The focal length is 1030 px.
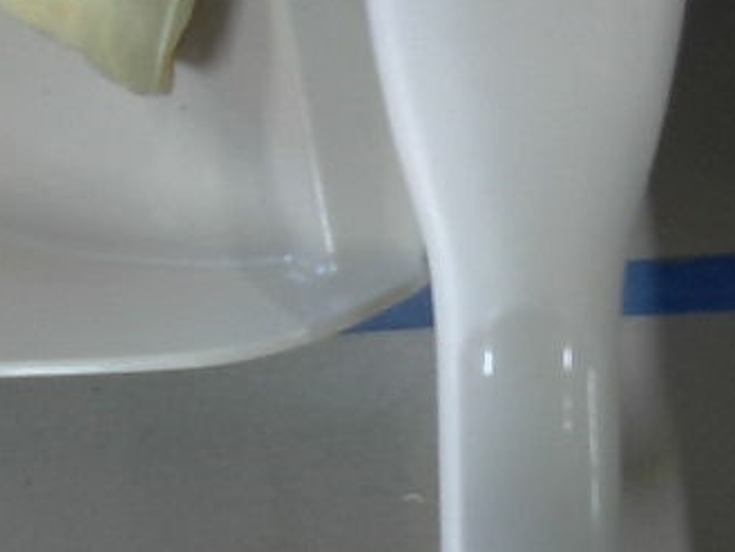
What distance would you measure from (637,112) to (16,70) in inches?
5.50

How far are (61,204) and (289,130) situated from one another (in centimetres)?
5.3

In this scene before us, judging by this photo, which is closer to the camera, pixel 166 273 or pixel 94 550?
pixel 166 273

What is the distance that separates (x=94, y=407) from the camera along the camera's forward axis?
0.749 feet

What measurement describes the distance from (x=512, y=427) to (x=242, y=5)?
108 mm

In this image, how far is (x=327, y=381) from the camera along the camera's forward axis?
0.205 m

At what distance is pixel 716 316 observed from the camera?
0.174 metres

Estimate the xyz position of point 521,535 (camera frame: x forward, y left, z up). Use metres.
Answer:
(0.110, -0.017, -0.028)

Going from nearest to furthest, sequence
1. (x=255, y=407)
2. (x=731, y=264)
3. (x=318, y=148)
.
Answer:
(x=731, y=264) → (x=318, y=148) → (x=255, y=407)

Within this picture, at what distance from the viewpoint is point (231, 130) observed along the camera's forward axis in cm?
19.6

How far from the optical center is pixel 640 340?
0.592 feet

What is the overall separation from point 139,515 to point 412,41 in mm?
155

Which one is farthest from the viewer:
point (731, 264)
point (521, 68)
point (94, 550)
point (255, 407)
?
point (94, 550)

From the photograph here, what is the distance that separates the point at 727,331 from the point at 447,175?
86mm

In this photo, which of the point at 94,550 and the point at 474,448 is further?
the point at 94,550

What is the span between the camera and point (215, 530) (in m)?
0.225

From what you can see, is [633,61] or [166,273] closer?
[633,61]

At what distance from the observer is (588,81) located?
10.7cm

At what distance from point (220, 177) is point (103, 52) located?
3.0 cm

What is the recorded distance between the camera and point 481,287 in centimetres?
11.0

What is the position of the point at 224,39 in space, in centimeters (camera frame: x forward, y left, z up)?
(19.2, 2.5, 4.2)

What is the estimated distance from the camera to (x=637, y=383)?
0.183m

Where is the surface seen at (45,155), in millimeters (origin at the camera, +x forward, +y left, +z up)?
(212, 63, 23)
